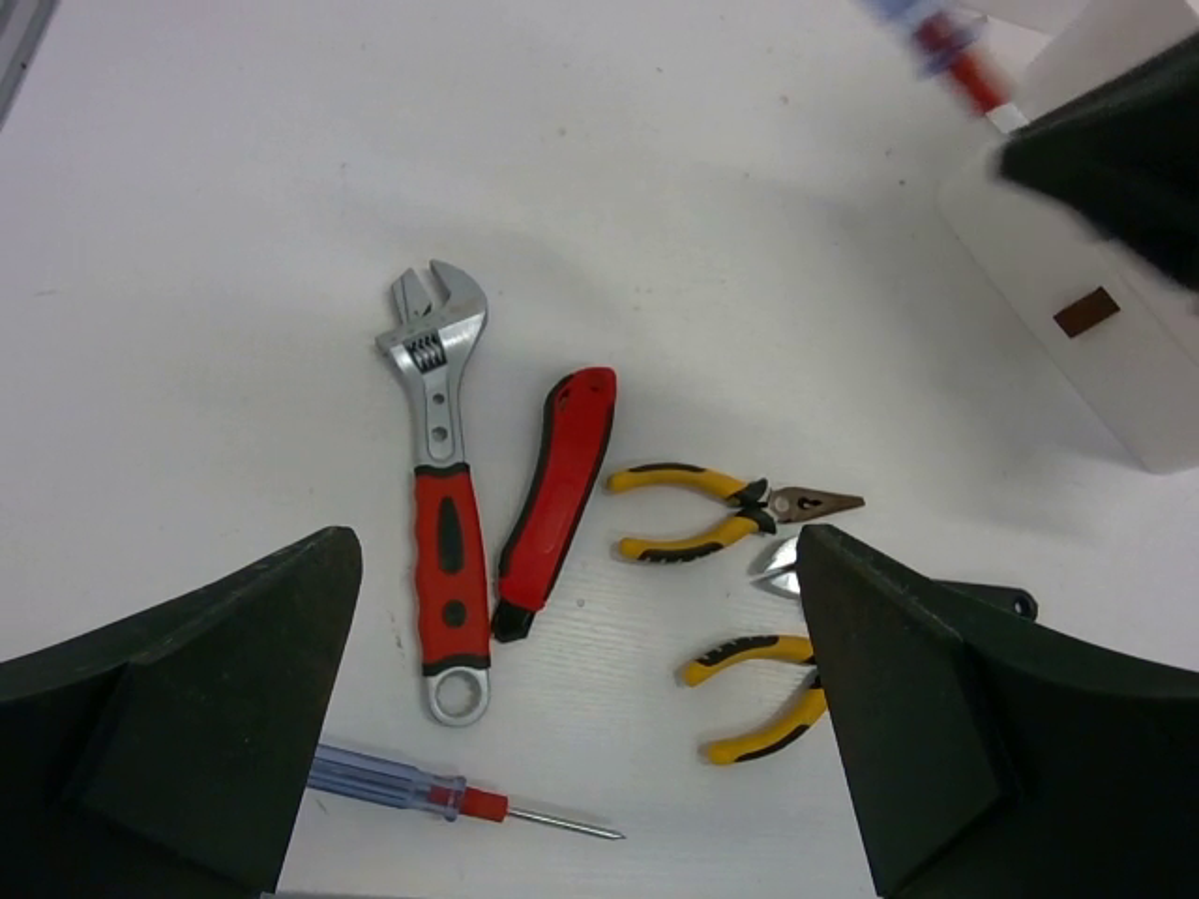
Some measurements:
### Can you estimate how wide the red utility knife actually is? Answer in centimeters.
Roughly 3.0 centimetres.

### How long is it, the red utility knife? Answer in centimeters.
I'd guess 15.4 centimetres.

### Which is the closer of the two, the red utility knife or the blue-handled screwdriver near (343, 772)?
The blue-handled screwdriver is closer to the camera.

### Please determine how far apart the blue-handled screwdriver near (343, 772) and the red-handled wrench near (431, 345) are. Answer in centimeters.
About 22.0 centimetres.

